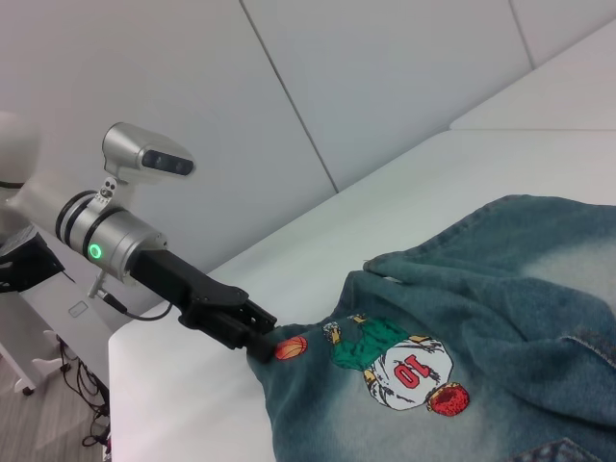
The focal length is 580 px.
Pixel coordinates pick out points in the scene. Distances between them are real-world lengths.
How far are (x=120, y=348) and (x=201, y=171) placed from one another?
263 mm

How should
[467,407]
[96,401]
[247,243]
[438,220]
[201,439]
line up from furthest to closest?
1. [96,401]
2. [247,243]
3. [438,220]
4. [201,439]
5. [467,407]

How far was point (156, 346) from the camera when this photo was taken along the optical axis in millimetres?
703

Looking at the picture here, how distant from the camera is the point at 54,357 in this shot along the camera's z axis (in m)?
2.718

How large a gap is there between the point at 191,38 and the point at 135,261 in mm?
390

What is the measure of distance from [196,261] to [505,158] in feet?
1.489

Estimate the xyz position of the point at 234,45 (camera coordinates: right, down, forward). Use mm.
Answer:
(-108, -254, 795)

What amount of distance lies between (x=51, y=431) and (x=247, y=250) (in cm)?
171.3

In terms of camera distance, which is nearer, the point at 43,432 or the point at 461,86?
the point at 461,86

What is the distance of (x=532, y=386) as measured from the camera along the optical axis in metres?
0.328

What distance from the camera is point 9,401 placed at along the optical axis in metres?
2.660

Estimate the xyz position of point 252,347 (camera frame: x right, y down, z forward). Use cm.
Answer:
(-5.1, 9.6, 48.2)

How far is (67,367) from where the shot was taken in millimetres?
2628

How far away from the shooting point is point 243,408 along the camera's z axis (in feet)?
1.603

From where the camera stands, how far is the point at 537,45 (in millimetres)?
963

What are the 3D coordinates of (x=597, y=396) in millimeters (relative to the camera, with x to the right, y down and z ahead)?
(142, 82, 294)

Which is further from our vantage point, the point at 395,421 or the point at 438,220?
the point at 438,220

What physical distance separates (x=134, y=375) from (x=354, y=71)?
1.709 ft

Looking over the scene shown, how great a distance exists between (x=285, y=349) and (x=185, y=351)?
8.50 inches

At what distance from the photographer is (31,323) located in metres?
2.668

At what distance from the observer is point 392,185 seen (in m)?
0.810

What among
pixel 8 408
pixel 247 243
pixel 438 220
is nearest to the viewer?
pixel 438 220

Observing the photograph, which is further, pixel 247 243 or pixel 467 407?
pixel 247 243
